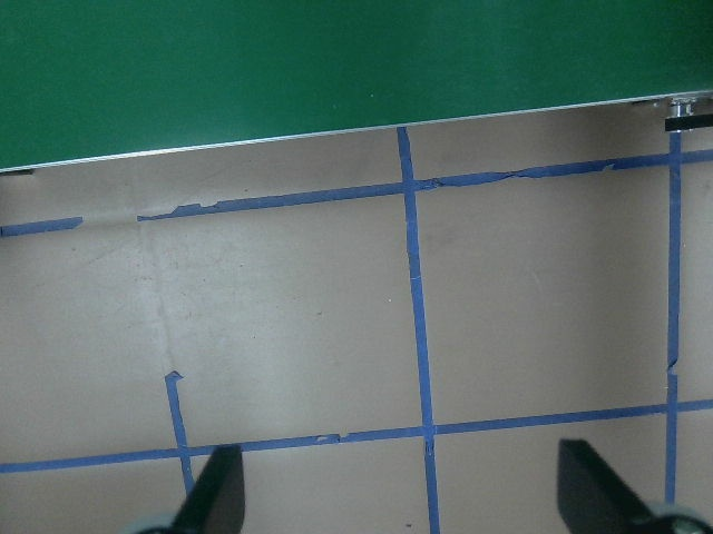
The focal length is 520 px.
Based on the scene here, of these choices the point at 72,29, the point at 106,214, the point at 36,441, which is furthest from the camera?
the point at 36,441

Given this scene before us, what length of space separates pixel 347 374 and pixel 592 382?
237mm

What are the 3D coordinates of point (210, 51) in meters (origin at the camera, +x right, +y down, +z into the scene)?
(-0.110, -0.157, 0.376)

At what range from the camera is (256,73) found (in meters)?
0.379

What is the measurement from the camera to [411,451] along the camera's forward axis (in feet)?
1.686

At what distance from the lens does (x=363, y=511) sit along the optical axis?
0.527 m

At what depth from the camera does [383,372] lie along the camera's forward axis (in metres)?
0.499

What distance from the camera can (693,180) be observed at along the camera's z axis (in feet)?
1.515

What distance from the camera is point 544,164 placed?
0.461 m

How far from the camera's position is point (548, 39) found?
14.73 inches

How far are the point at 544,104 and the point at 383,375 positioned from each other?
0.279 m

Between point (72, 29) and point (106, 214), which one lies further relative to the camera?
point (106, 214)

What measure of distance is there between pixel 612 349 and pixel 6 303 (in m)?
0.581

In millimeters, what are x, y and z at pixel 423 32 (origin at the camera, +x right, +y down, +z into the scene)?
(46, -170, 374)

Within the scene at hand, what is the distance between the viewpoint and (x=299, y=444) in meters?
0.514

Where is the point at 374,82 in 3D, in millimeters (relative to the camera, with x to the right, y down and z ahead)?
(10, -135, 380)

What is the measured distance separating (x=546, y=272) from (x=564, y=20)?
0.702ft

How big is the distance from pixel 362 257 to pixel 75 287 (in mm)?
273

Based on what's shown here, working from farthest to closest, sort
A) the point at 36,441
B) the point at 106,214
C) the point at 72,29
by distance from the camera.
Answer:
1. the point at 36,441
2. the point at 106,214
3. the point at 72,29

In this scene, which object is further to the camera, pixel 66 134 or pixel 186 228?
pixel 186 228

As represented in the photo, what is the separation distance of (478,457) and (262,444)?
0.709ft

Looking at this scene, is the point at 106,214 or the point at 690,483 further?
the point at 690,483

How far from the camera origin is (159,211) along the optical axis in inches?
18.59
